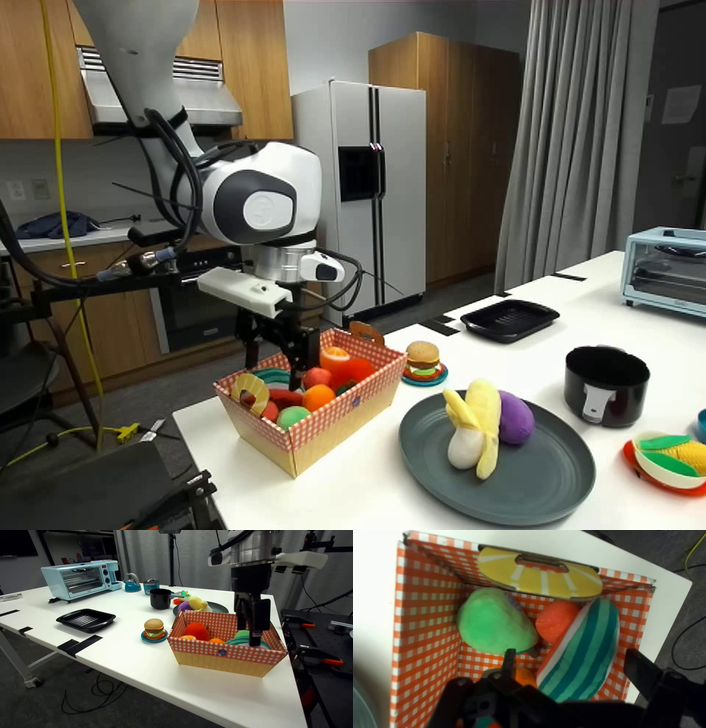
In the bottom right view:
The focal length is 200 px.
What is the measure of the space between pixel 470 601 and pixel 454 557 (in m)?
0.044

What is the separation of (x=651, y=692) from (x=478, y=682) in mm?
106

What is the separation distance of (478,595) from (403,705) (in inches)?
4.14

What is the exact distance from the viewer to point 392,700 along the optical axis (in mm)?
144

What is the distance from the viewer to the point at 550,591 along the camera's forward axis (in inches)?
4.47

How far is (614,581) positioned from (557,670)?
0.085m

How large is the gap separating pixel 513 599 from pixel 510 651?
0.074 m

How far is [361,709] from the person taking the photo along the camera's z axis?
9.13 inches

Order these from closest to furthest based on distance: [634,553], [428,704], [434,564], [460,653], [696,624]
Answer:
[434,564] < [428,704] < [460,653] < [634,553] < [696,624]

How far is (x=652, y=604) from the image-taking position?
0.258m

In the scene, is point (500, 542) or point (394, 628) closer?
point (394, 628)

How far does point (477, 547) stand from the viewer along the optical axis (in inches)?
5.21

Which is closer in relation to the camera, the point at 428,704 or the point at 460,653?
the point at 428,704

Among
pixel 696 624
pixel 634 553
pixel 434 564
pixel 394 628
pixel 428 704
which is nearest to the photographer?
pixel 394 628

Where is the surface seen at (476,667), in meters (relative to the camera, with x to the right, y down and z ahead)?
(-0.066, 0.047, 0.248)

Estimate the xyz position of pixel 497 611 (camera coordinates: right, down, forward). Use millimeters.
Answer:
(-29, -15, 175)

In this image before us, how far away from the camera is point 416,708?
0.170 meters

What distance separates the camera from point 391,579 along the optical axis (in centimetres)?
22.2

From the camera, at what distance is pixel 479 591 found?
189 millimetres

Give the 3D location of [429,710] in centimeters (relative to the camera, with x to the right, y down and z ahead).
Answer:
(-9.6, 7.7, 19.1)

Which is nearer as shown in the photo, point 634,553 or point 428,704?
point 428,704

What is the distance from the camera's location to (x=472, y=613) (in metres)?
0.176

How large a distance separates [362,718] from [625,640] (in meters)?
0.299
